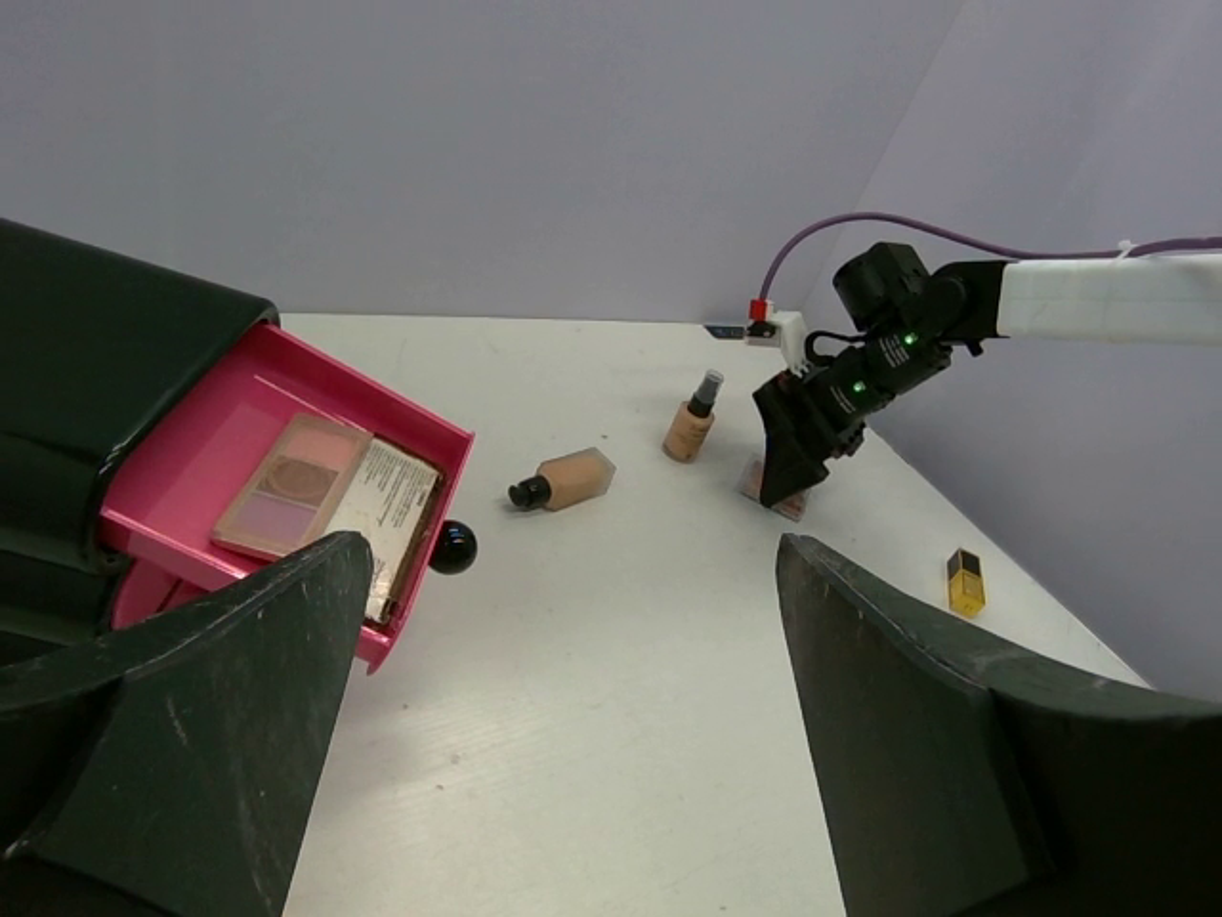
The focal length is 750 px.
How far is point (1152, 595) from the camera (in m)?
0.750
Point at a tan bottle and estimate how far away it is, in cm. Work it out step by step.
Position in the image: (569, 478)
Endpoints: (554, 458), (570, 505)
Size in the image = √((570 − 554)² + (505 − 458)²) = 50 px
True size ≈ 4.2 cm
Depth = focal length × true size / size in the image = 750 × 4.2 / 50 = 63.0 cm
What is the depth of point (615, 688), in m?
0.520
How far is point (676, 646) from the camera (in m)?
0.565
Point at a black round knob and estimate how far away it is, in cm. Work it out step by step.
Position in the image: (455, 549)
Endpoints: (447, 573), (465, 525)
Size in the image = √((465 − 447)² + (573 − 525)²) = 51 px
True size ≈ 3.0 cm
Depth = focal length × true size / size in the image = 750 × 3.0 / 51 = 44.1 cm
